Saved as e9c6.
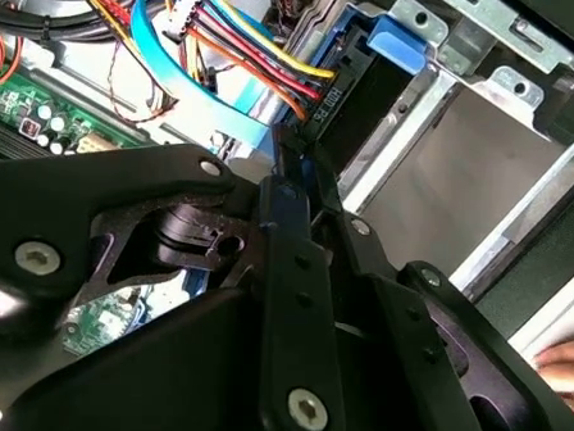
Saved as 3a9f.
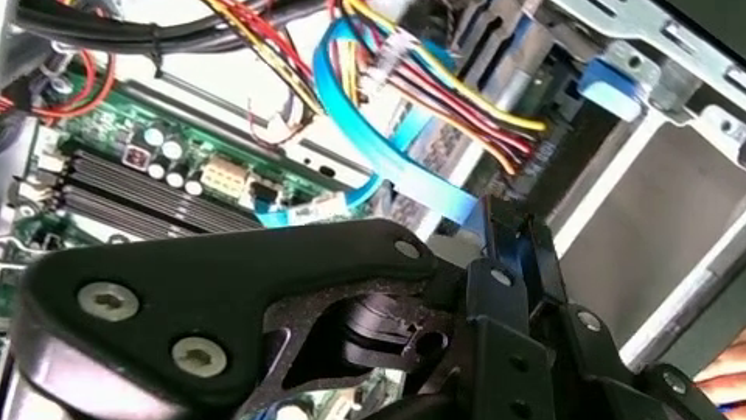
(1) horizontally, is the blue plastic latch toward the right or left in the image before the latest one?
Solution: right
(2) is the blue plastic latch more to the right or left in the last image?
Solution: right
